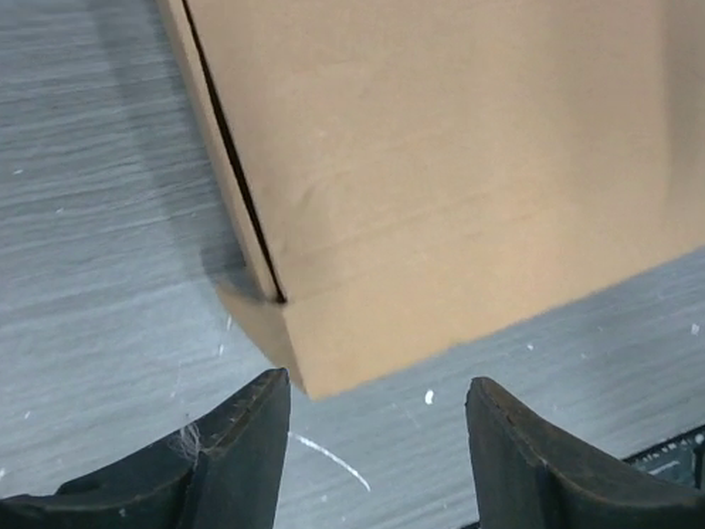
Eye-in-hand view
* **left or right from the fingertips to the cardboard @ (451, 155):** right
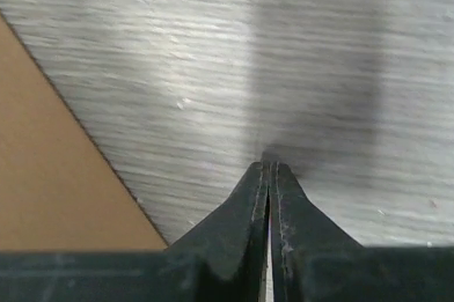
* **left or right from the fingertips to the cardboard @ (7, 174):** left
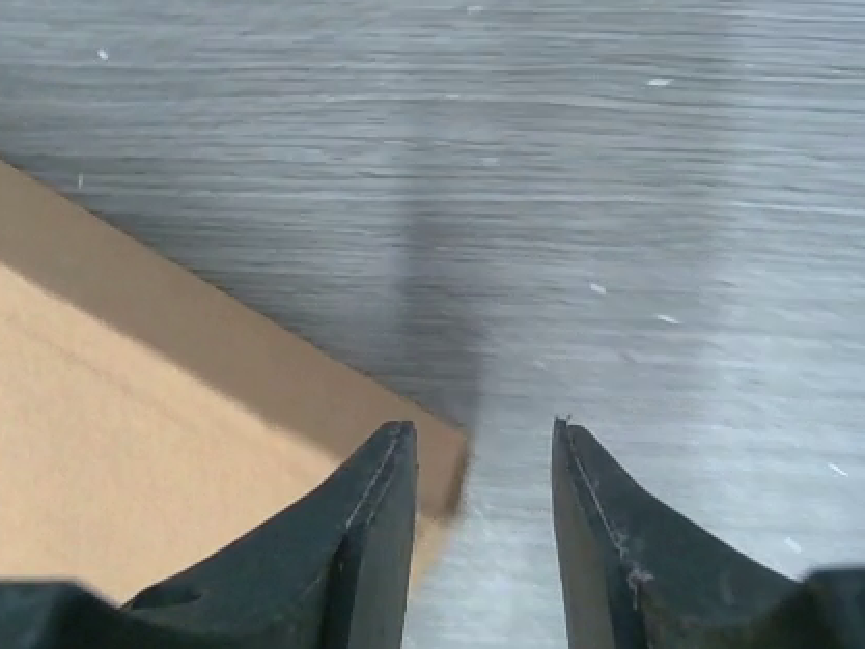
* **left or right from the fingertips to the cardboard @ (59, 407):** left
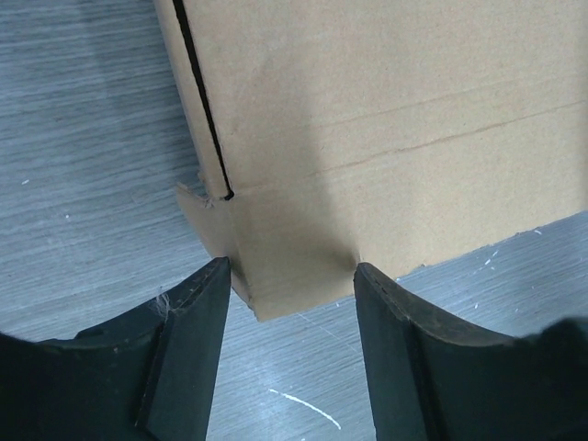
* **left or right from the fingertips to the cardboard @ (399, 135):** right
